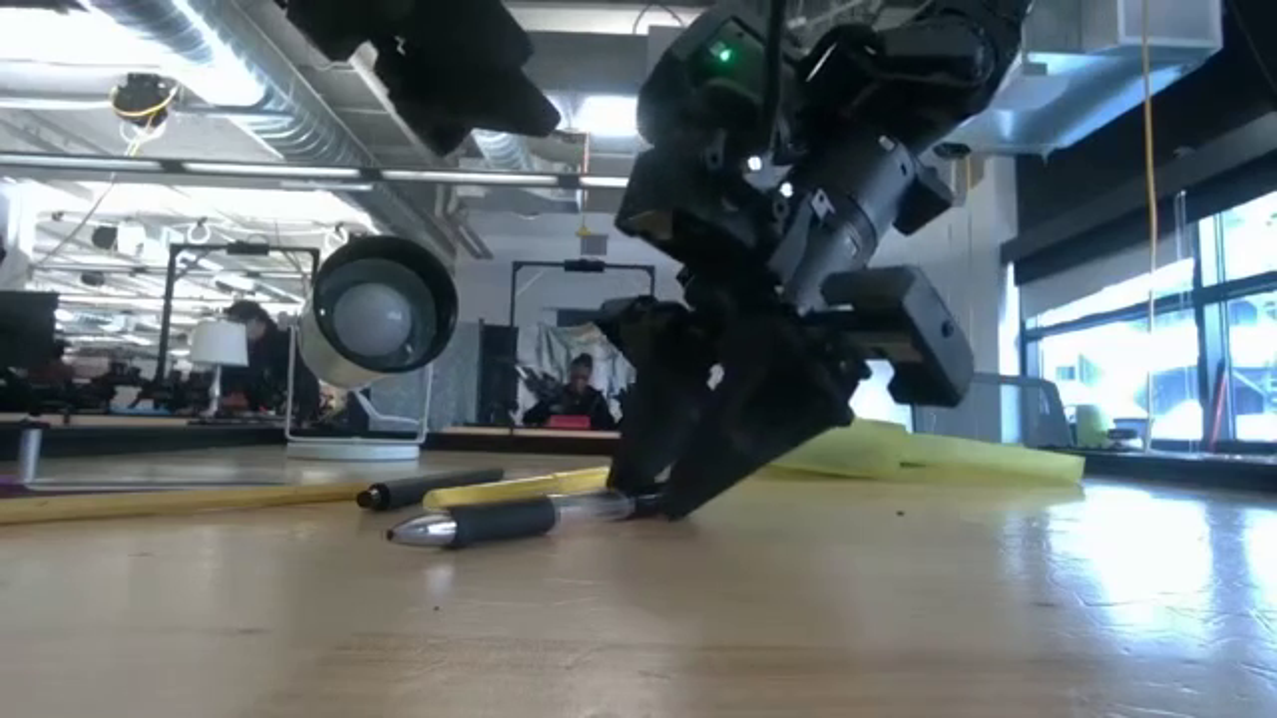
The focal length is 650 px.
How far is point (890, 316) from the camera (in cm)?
20.1
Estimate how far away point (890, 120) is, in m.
0.323
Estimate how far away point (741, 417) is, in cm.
24.6
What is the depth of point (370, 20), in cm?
21.2
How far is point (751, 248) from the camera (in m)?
0.258
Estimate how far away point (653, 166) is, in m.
0.259
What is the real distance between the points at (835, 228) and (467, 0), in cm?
16.8
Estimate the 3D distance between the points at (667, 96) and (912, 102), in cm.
11.6
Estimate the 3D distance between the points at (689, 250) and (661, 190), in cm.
4.0
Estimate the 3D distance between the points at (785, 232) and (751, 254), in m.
0.016
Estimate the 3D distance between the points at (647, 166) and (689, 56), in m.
0.068
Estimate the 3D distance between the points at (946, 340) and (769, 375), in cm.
6.6
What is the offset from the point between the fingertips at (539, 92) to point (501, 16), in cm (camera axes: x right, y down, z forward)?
-0.9, -1.5, -2.2
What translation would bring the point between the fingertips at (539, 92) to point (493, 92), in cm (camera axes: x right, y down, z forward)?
-2.2, -1.0, 2.6
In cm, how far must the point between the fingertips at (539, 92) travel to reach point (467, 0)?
3.6
